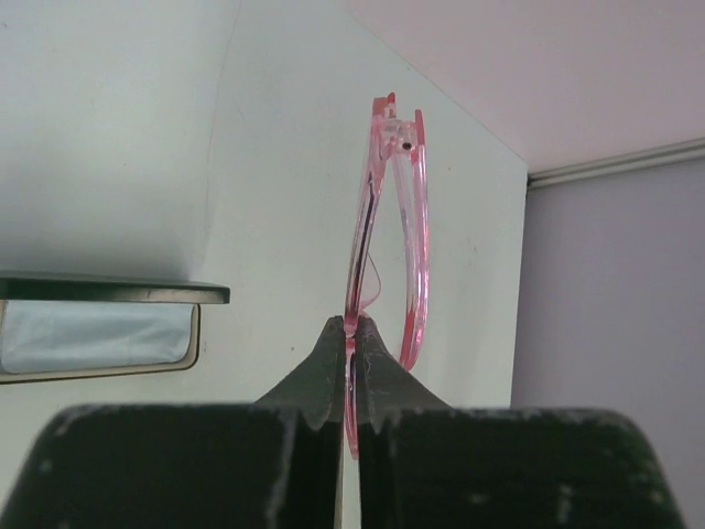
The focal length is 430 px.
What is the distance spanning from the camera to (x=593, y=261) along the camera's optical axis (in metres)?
0.857

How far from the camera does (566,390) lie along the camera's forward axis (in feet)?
2.727

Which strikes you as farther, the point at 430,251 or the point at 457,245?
the point at 457,245

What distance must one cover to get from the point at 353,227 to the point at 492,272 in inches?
14.15

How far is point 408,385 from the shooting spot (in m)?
0.088

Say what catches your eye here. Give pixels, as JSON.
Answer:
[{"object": "sunglasses", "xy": [416, 243]}]

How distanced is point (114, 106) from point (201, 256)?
0.154 m

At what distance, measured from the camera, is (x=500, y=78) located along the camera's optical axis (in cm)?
66.3

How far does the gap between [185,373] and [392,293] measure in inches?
12.01

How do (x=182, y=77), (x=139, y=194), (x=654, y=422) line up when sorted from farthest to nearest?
(x=654, y=422) > (x=182, y=77) > (x=139, y=194)

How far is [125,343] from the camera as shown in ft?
1.233

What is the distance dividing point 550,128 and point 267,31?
540mm

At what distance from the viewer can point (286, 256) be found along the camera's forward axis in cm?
49.8

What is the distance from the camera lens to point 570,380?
0.832 m

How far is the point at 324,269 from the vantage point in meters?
0.536

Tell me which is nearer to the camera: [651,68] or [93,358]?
[93,358]

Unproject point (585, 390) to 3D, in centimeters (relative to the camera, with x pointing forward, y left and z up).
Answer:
(80.9, -43.4, -23.3)

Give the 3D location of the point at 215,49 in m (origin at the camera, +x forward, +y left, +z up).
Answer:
(0.448, 0.148, 0.230)
